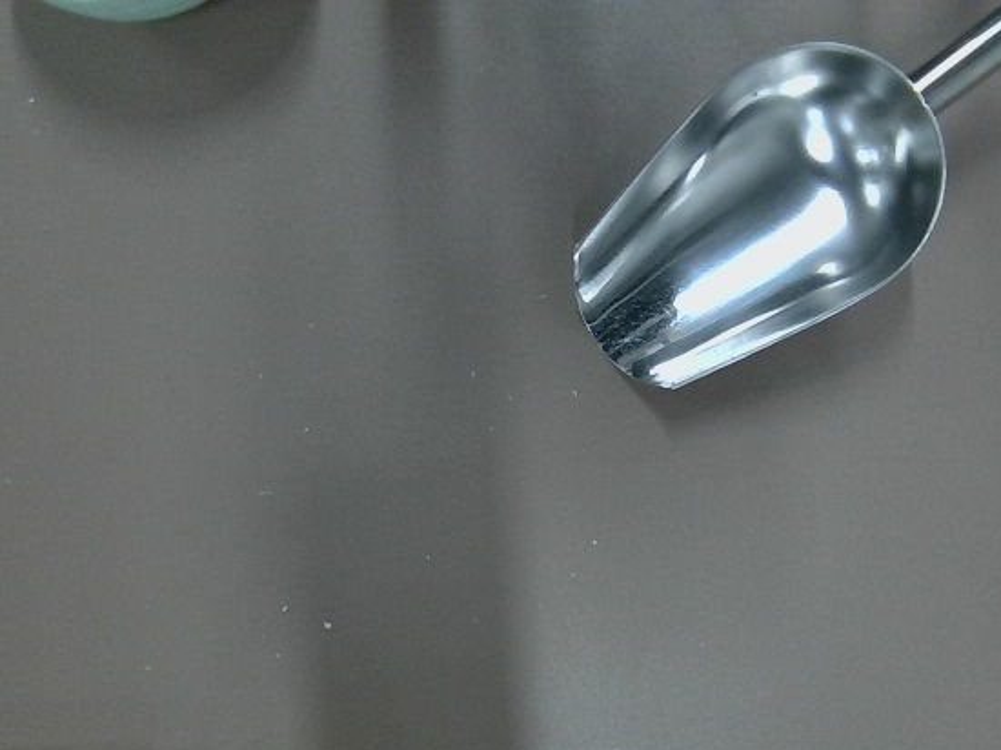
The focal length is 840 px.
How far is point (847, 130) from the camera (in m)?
0.320
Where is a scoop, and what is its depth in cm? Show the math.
Position in the image: (765, 217)
Endpoints: (740, 73), (918, 252)
Apparent span = √((918 − 740)² + (252 − 73)²) = 252 px
Physical span ≈ 9.6 cm
Distance = focal length × physical span ÷ apparent span = 840 × 9.6 ÷ 252 = 32.0 cm
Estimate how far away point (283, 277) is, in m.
0.359
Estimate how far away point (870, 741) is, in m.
0.347
